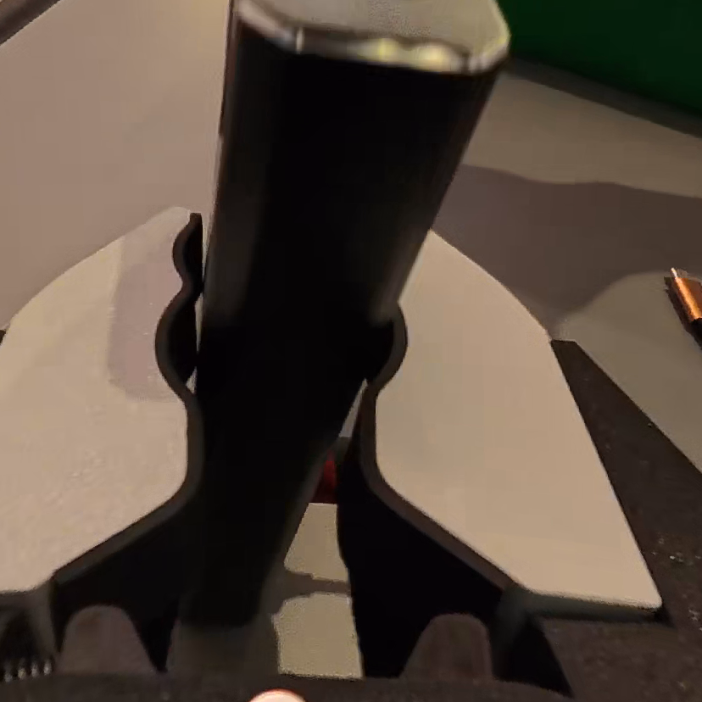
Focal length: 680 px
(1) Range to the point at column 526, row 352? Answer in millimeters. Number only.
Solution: 95
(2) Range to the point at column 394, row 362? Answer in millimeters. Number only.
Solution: 92
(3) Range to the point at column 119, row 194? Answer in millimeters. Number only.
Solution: 261
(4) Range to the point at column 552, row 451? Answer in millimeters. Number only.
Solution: 82
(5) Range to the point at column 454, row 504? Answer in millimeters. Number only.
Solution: 75
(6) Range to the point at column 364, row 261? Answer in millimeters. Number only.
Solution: 75
